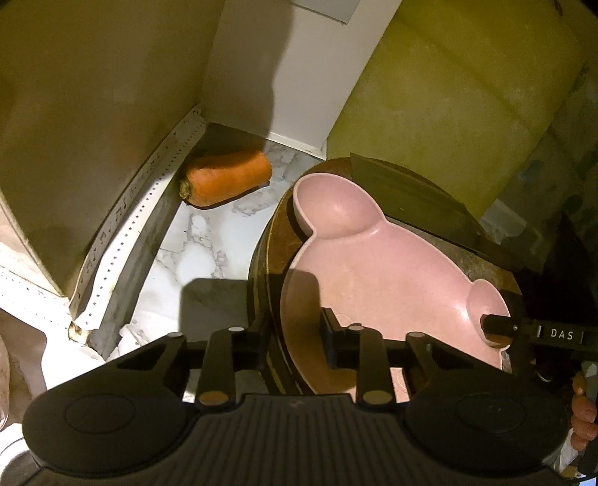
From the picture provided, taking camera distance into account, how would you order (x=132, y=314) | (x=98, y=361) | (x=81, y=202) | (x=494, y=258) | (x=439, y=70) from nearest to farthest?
(x=81, y=202), (x=98, y=361), (x=132, y=314), (x=439, y=70), (x=494, y=258)

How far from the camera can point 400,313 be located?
201 millimetres

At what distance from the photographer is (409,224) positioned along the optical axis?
0.278m

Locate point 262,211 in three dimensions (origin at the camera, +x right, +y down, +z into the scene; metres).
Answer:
(-0.036, -0.040, 0.298)

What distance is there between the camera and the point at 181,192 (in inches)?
9.62

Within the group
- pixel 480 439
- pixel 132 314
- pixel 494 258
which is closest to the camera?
pixel 480 439

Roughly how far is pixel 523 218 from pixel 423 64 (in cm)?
45.8

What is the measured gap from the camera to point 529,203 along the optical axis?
0.455m

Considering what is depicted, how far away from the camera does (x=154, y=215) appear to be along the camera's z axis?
197mm

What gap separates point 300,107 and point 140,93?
0.174 meters

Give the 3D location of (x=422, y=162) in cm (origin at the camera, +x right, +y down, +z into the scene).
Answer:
(18.2, -12.6, 36.2)

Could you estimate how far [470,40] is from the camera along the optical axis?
0.221m

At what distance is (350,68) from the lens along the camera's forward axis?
0.225m

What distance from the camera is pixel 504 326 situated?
0.613ft

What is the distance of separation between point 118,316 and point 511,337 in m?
0.312

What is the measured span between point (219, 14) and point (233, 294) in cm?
25.4

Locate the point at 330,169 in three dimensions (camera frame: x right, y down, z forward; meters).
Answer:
(0.035, -0.081, 0.277)

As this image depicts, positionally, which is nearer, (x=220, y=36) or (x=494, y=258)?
(x=220, y=36)

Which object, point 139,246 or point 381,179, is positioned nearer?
point 139,246

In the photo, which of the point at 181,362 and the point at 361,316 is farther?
the point at 361,316

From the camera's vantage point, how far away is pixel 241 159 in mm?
268

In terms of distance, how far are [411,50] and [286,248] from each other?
0.920 ft

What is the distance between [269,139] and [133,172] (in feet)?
0.532
